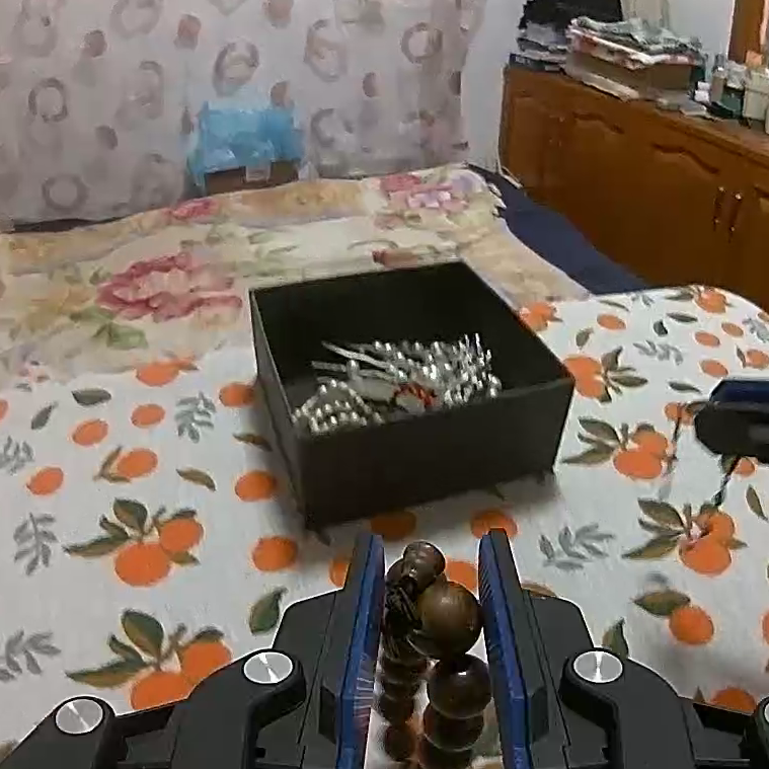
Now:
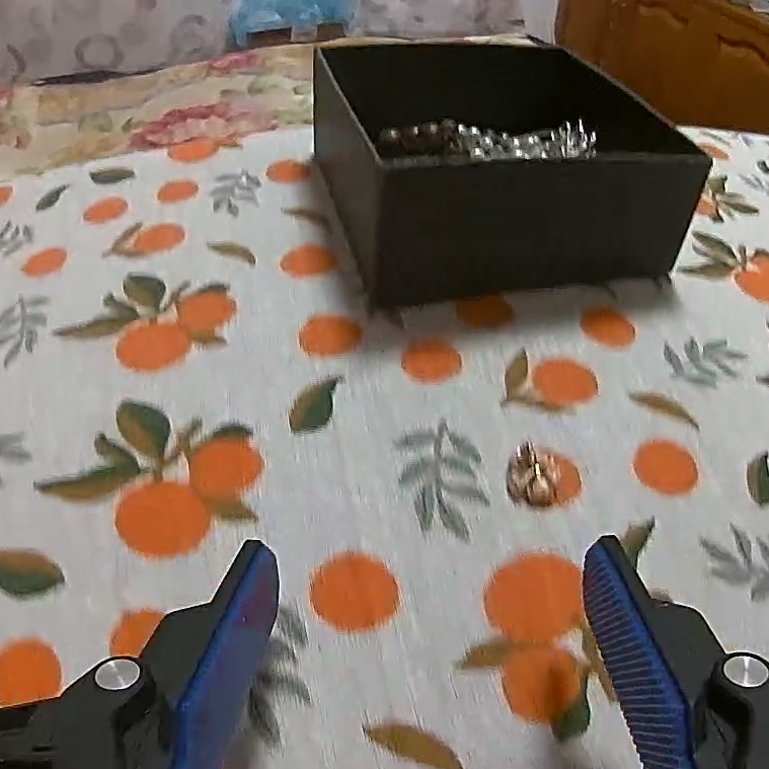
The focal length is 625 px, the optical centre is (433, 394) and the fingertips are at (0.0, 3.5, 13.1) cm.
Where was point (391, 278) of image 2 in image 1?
[317, 508]
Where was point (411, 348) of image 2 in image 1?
[336, 560]
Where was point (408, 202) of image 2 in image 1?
[322, 457]
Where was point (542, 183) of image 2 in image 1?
[432, 428]
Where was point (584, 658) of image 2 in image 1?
out of view
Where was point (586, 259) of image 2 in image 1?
[475, 473]
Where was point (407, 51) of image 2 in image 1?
[327, 285]
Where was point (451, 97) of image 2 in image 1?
[368, 319]
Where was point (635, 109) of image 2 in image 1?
[521, 329]
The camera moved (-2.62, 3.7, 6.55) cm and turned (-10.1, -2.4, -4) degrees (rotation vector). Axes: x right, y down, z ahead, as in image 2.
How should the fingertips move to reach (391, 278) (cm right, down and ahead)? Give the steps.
Match in image 1: (317, 508)
Lens distortion: small
With the camera's turn undone = (317, 508) rotated by (10.1, 2.4, 4) degrees = (342, 389)
Parallax in y = 389 - 278 = 111 px
Pixels from centre = 389 - 394 = -5 px
Depth = (focal length · move down - pixels from centre · move ahead) / parallax = (625 · 3.7 - (-5) · 6.55) / 111 = (2312.5 - (-32.75)) / 111 = 2345.25 / 111 = 21.1 cm
Right of the camera = (x - centre x) · depth / focal length = (391 - 433) · 21.1 / 625 = -1.4 cm
Down from the camera = (y - centre y) · depth / focal length = (278 - 394) · 21.1 / 625 = -3.9 cm
From the fingertips = (right, down, depth) - fingertips = (-1.4, -3.9, 21.1) - (0.0, 3.5, 13.1) = (-1.4, -7.4, 8.0) cm
Would closing now pinch that exact spot? no
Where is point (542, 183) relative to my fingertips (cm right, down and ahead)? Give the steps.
Match in image 1: (432, 428)
Lens distortion: too large to triangulate
Depth ≈ 19.0 cm
Right of the camera ≈ 3.5 cm
Down from the camera ≈ -6.7 cm
From the fingertips = (right, down, depth) - fingertips = (3.5, -6.7, 19.0) - (0.0, 3.5, 13.1) = (3.5, -10.2, 5.9) cm
Would closing now pinch that exact spot? no
